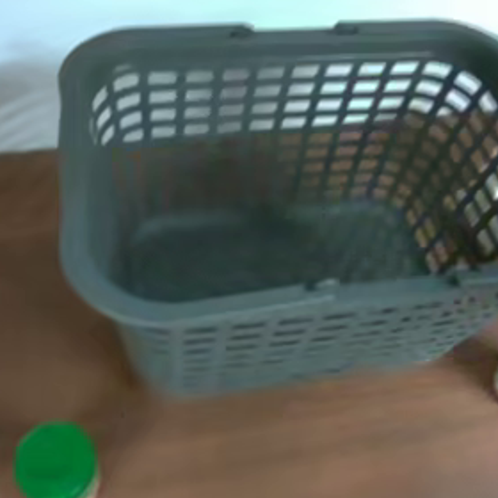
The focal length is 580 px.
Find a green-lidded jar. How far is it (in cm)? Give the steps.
Position in the image: (52, 466)
Endpoints: (15, 469), (98, 469)
Apparent span = 98 - 15 = 83 px
Physical span ≈ 6.9 cm
Depth = focal length · physical span / apparent span = 580 · 6.9 / 83 = 48.2 cm
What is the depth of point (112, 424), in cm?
58.9
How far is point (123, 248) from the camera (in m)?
0.63
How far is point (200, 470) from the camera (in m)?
0.57
